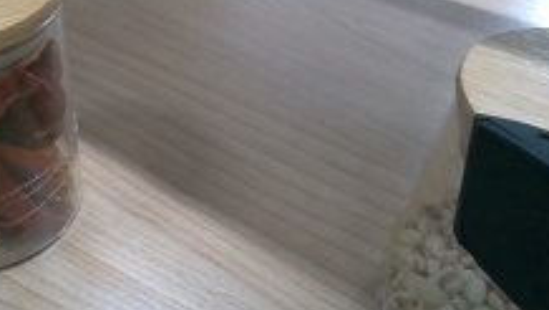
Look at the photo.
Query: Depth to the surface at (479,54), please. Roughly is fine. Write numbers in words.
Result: Fourteen centimetres
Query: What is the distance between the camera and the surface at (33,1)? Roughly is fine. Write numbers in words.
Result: Twelve centimetres
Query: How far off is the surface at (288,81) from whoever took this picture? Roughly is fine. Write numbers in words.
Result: Twenty-six centimetres
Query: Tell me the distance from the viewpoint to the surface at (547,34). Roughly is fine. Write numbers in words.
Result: Fifteen centimetres
